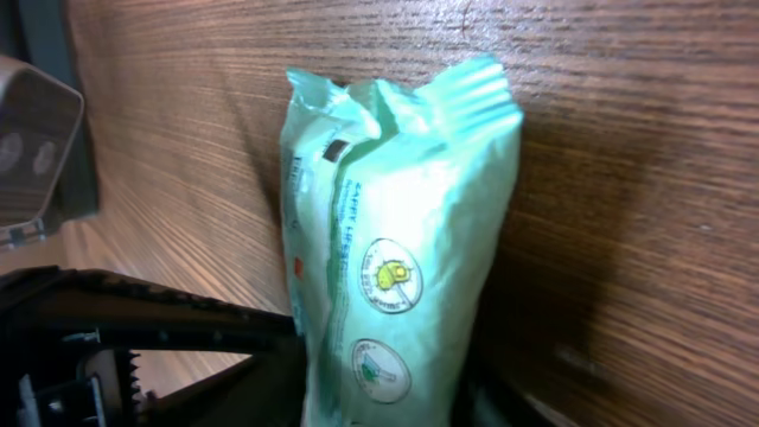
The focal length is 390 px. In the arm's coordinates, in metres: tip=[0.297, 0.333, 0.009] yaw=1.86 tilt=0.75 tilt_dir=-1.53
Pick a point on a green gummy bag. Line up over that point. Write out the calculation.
Green gummy bag: at (401, 154)
Spot straight below the gripper: (374, 353)
Offset right in the picture: about 0.011 m
Offset up in the picture: about 0.050 m
Picture right, in the arm's axes = (cos(yaw), sin(yaw)) = (cos(1.86), sin(1.86)) = (-0.285, 0.958)
Picture up, in the arm's axes = (-sin(yaw), cos(yaw)) = (-0.958, -0.285)
Move = offset right * picture right + offset up * picture up = 0.011 * (-0.285, 0.958) + 0.050 * (-0.958, -0.285) = (-0.051, -0.004) m
New position = tip + move = (0.297, 0.333) + (-0.051, -0.004) = (0.246, 0.329) m
Distance to move = sqrt((-0.051)^2 + (-0.004)^2) = 0.051 m
Lined up to begin with (within 0.02 m)? 0.051 >= 0.02, so no
